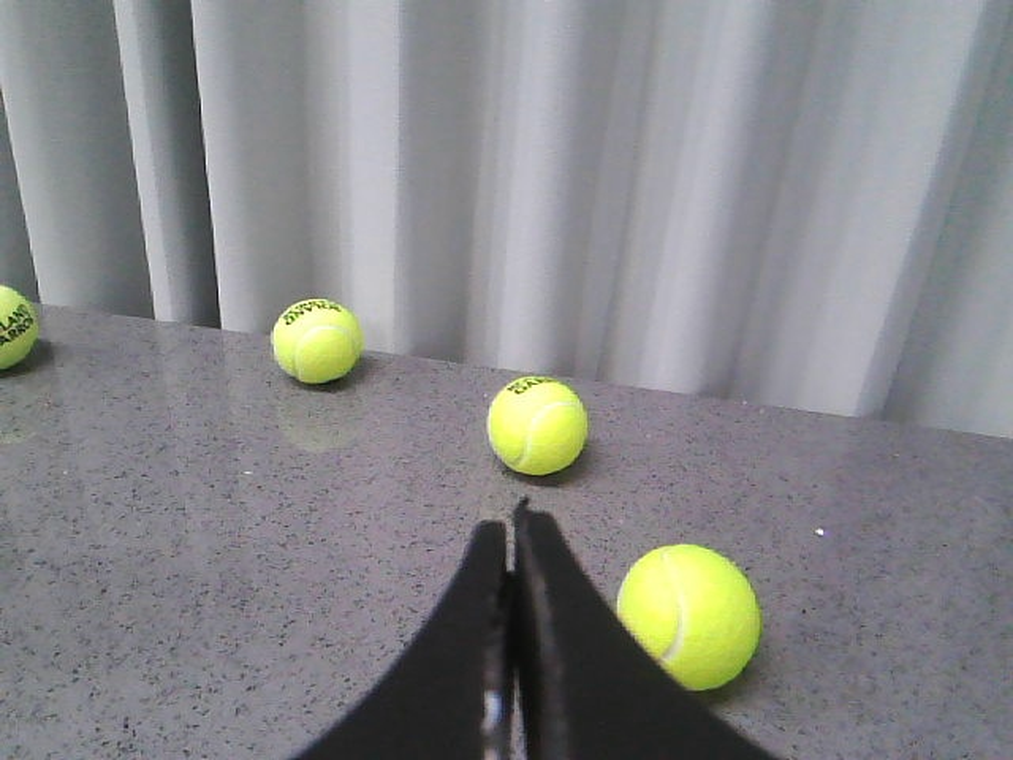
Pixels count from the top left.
Ignore everything else; how wide is the Wilson tennis ball at (314, 336) in cm? Just the number. 6.7
